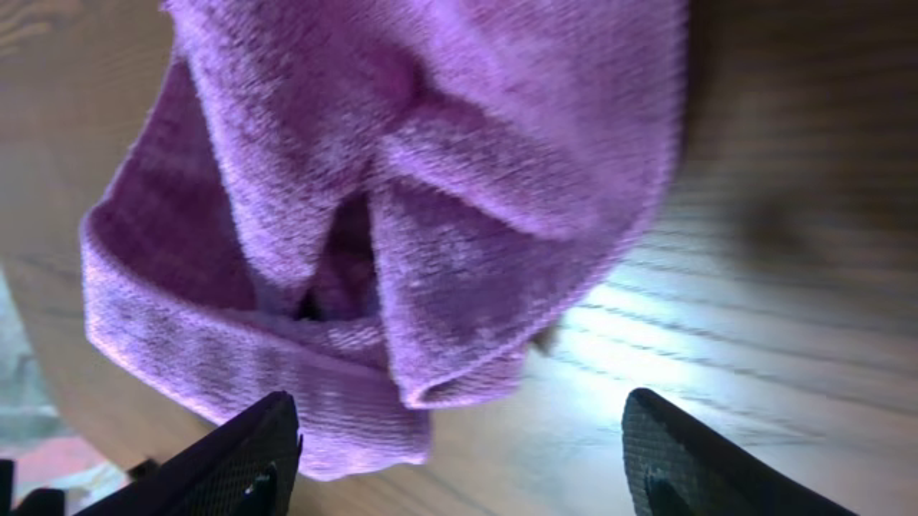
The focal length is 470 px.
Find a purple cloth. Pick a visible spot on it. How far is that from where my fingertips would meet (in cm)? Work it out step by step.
Where the fingertips would meet: at (453, 426), depth ≈ 9.5 cm
Purple cloth: at (383, 192), depth ≈ 13.9 cm
Ahead = object depth - fingertip depth = 13.9 - 9.5 = 4.4 cm
Right of the fingertips ≈ -2.1 cm
Down from the fingertips ≈ -5.4 cm
Total distance = sqrt(ahead^2 + right^2 + down^2) = sqrt(4.4^2 + (-2.1)^2 + (-5.4)^2) = 7.3 cm
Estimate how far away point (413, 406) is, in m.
0.136
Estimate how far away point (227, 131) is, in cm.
11.6
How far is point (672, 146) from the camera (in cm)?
10.9
